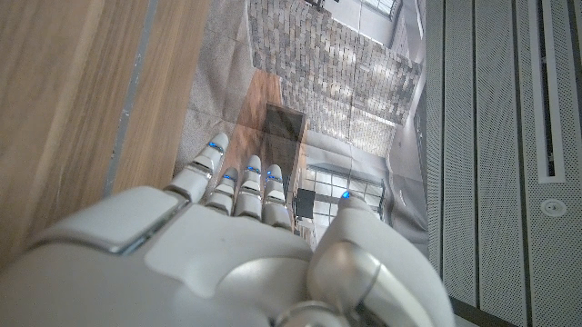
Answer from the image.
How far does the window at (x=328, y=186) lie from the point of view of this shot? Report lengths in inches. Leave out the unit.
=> 24.1
